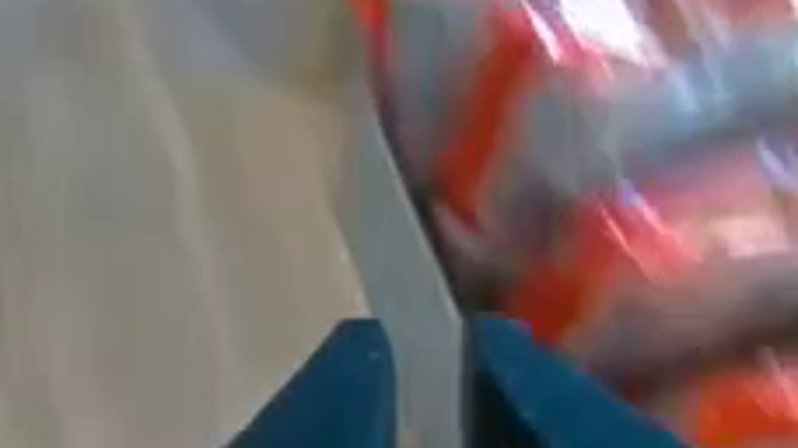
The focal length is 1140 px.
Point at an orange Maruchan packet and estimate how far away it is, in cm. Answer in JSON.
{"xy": [701, 253], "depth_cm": 25.1}
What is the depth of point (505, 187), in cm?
29.9
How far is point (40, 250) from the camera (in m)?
0.355
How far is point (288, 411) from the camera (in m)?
0.082
